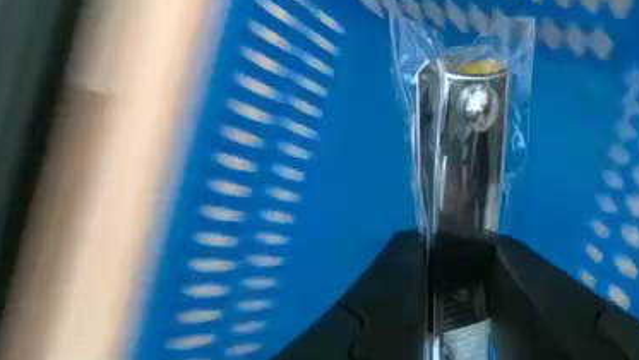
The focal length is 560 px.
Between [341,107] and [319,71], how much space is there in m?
0.014

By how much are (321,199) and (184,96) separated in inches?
2.46

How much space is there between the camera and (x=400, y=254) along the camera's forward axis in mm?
94

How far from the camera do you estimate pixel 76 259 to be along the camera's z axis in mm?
209

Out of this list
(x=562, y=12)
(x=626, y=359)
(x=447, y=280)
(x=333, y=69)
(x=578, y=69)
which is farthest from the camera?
(x=333, y=69)

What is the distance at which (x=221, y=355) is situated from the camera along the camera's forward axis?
0.535 ft

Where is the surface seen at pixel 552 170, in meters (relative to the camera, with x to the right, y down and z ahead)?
(0.068, -0.003, 0.153)

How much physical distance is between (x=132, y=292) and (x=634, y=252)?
0.160 m

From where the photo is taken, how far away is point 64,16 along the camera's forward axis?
0.210 meters

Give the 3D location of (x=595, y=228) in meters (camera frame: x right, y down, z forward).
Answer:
(0.077, 0.014, 0.145)

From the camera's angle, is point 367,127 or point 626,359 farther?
point 367,127

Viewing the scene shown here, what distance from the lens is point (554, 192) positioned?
152 mm

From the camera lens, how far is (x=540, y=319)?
0.068 m

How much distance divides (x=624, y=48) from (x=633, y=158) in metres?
0.031

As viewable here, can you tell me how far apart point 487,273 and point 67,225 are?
0.541 feet

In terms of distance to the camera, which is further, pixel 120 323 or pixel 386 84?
pixel 120 323

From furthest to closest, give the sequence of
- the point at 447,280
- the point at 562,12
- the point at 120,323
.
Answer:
1. the point at 120,323
2. the point at 562,12
3. the point at 447,280

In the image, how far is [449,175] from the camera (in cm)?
9.4

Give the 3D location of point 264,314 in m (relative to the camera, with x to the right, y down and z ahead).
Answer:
(-0.016, 0.041, 0.174)

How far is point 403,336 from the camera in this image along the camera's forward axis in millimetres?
68

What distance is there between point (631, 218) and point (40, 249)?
195 millimetres

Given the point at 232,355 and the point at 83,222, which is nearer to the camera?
the point at 232,355

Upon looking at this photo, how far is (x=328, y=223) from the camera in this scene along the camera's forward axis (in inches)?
6.85
